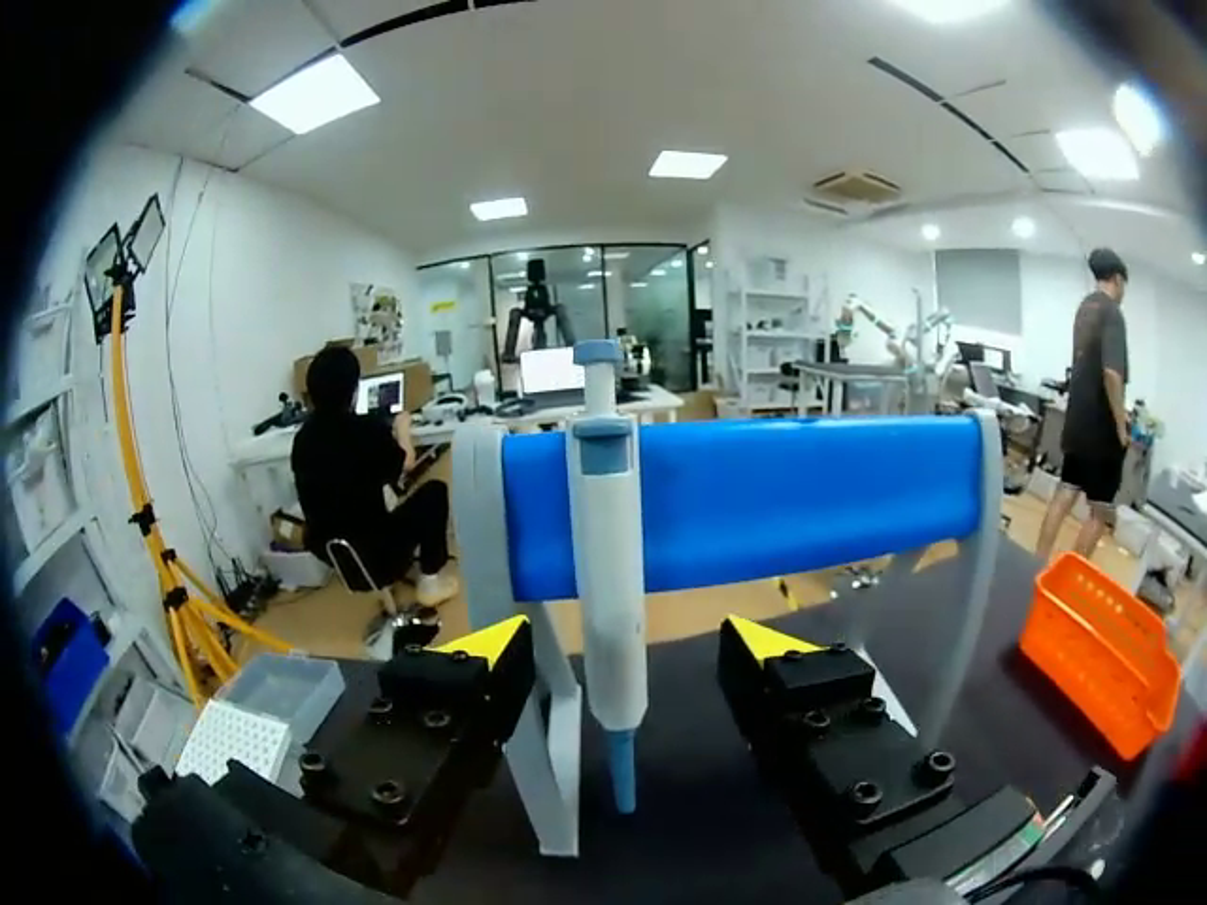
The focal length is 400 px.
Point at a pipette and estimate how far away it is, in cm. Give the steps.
Location: (608, 547)
Opposite edges: (575, 578), (643, 575)
Size in the image = sqrt((643 - 575)^2 + (578 - 575)^2) = 68 px
True size ≈ 2.3 cm
Distance = focal length * true size / size in the image = 400 * 2.3 / 68 = 13.5 cm
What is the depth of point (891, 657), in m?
0.319
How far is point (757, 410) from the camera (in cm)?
439.3
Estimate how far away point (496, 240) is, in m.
4.821
